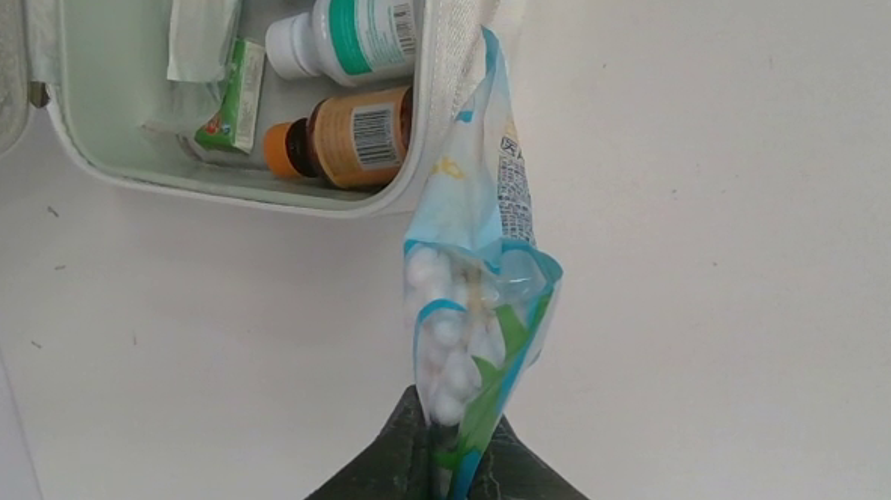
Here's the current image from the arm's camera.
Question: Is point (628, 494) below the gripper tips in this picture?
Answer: yes

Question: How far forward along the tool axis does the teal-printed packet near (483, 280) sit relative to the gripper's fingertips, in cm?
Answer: 0.7 centimeters

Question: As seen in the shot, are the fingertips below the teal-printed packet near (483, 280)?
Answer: yes

